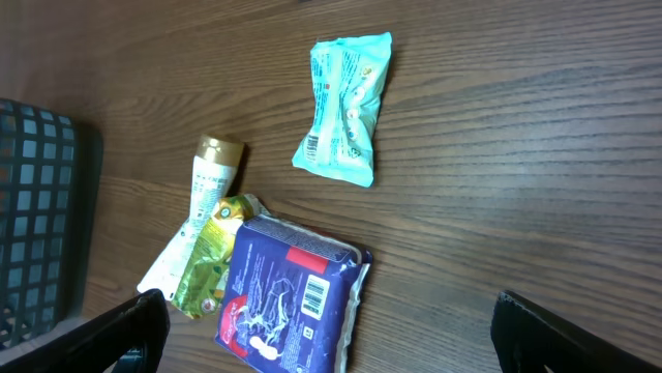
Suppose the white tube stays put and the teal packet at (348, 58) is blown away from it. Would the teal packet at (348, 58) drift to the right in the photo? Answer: yes
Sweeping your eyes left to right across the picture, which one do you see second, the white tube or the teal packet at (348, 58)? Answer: the teal packet
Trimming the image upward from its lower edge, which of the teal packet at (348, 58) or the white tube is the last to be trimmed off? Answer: the teal packet
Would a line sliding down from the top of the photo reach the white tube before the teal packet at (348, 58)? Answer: no
